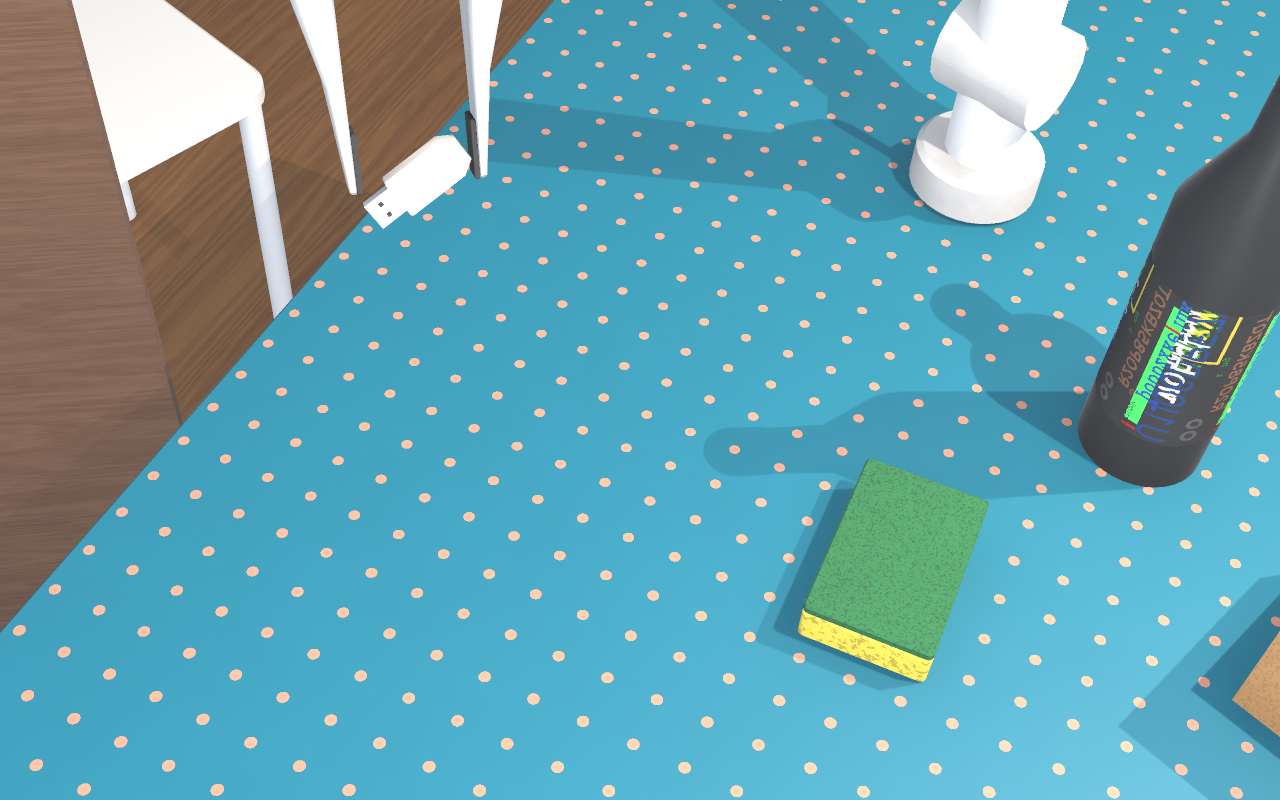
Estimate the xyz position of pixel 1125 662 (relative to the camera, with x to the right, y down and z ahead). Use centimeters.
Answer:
(26.7, 14.5, 86.0)

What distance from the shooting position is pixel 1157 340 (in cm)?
86.1

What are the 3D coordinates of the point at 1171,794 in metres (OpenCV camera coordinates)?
(0.276, 0.205, 0.810)

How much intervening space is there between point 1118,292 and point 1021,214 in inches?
3.57

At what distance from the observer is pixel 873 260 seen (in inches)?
41.45

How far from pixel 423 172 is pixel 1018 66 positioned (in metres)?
0.52

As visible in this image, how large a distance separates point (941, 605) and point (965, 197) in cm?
33.7

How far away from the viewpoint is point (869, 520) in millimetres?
876

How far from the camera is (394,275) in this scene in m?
1.02

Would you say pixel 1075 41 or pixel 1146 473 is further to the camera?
pixel 1075 41

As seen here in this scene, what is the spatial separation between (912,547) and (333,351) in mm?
376

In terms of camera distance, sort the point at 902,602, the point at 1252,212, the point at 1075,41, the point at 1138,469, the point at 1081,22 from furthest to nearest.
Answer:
the point at 1081,22 > the point at 1075,41 > the point at 1138,469 > the point at 902,602 > the point at 1252,212

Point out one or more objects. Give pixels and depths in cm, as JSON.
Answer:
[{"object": "sponge", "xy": [893, 569], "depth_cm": 85.5}]

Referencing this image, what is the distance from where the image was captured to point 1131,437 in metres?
0.92

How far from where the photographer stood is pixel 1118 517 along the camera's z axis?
92.4cm

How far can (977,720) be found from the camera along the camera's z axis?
83.1cm

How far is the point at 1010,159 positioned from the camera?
41.82 inches

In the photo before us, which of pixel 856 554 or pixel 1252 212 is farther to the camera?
pixel 856 554
